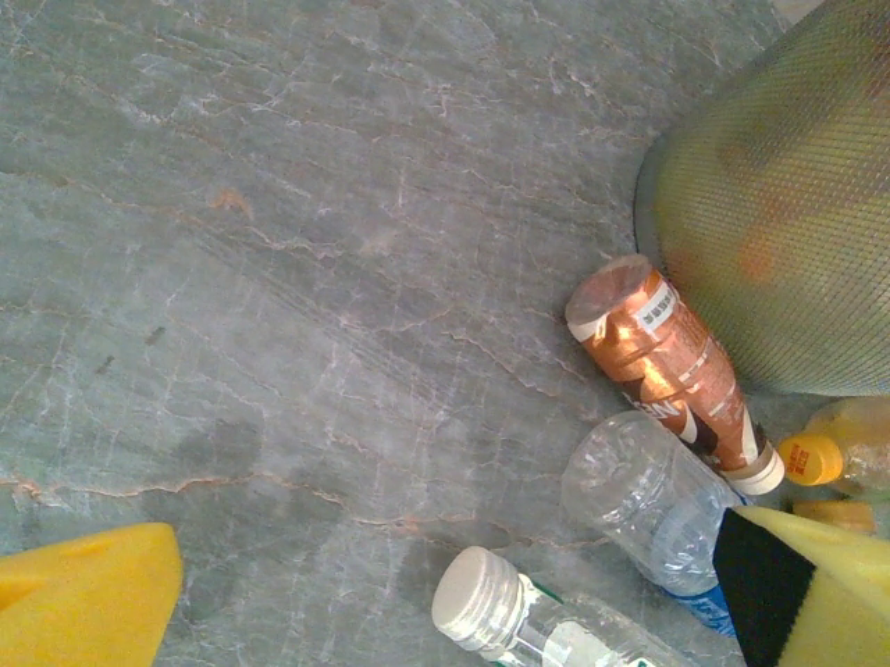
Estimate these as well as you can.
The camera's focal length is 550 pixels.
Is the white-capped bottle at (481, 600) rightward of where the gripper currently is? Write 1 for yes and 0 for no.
1
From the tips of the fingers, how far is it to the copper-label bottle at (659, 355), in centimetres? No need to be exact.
20 centimetres
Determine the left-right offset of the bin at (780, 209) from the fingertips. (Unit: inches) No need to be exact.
right by 7 inches
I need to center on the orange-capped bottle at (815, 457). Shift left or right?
right
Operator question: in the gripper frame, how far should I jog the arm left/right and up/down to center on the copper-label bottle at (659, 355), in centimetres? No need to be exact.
right by 10 centimetres / down by 5 centimetres
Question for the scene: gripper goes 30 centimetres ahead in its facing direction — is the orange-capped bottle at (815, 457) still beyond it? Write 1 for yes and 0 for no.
0
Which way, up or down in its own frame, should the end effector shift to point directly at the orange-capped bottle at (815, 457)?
down
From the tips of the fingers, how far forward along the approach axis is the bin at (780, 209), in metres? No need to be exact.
0.21 metres
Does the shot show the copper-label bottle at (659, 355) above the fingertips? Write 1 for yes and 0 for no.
1
